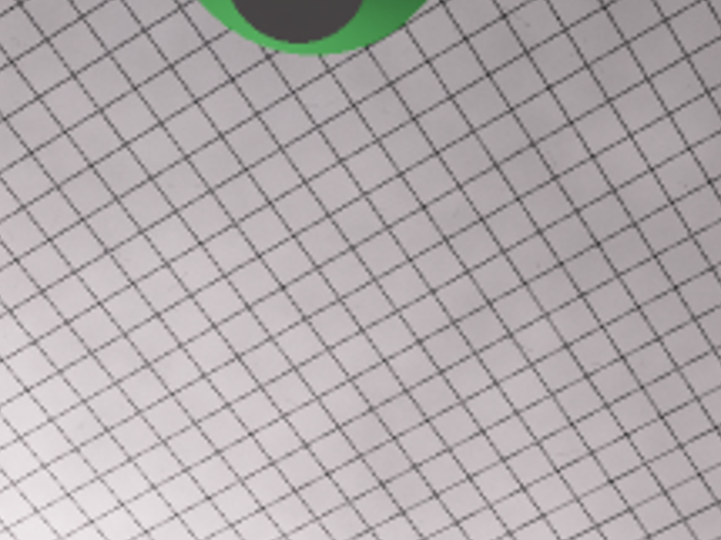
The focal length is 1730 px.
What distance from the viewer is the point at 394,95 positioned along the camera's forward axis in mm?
543

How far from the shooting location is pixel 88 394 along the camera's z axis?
1.950 ft

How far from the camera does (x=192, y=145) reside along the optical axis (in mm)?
553

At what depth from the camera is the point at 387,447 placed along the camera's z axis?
0.60 metres
